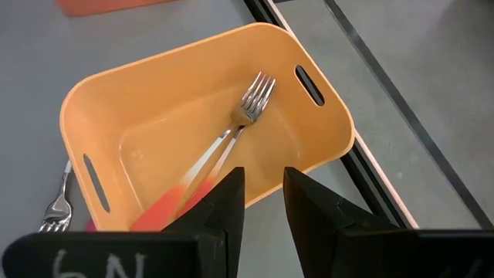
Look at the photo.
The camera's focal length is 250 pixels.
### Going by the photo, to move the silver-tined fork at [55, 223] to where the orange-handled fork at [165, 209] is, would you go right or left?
right

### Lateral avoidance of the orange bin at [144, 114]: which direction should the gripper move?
right

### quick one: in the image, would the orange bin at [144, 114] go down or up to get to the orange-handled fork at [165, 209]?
down

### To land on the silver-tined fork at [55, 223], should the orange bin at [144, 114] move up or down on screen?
down

